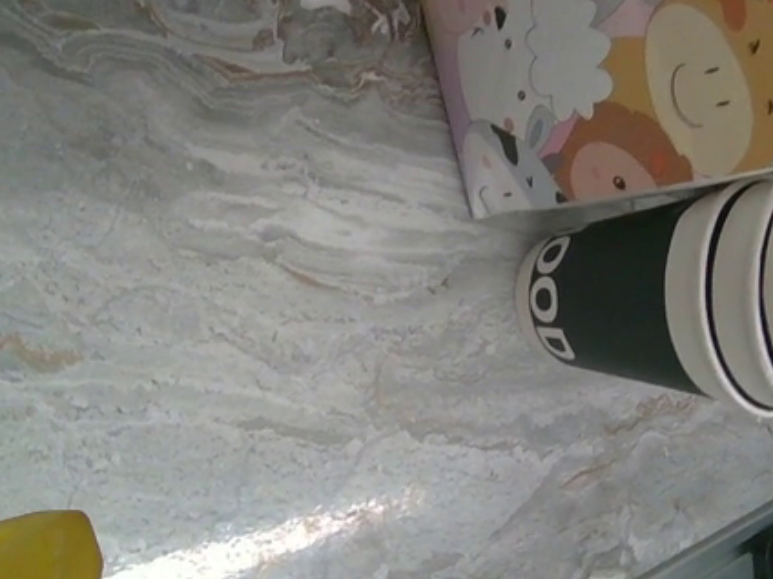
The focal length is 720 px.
| the takeout coffee at pixel x=742, y=286 left-right relation to gripper | Right |
| depth at the cartoon-printed bag at pixel x=669, y=4 | 20.4 cm |
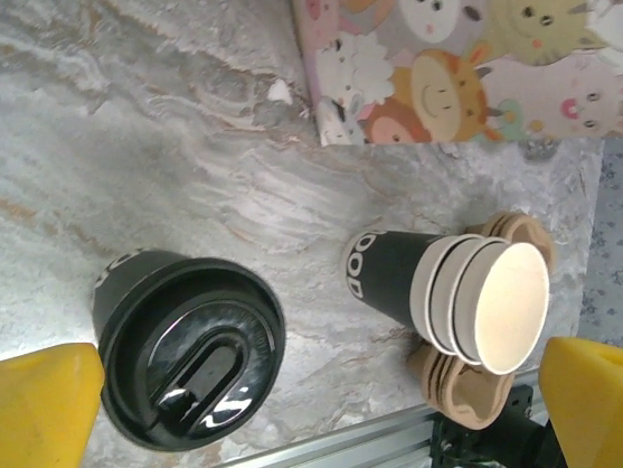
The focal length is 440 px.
| the white cartoon-print bag at pixel x=452, y=31 left-right relation to gripper | Right |
| depth at the black lid at pixel x=189, y=351 | 18.4 cm |
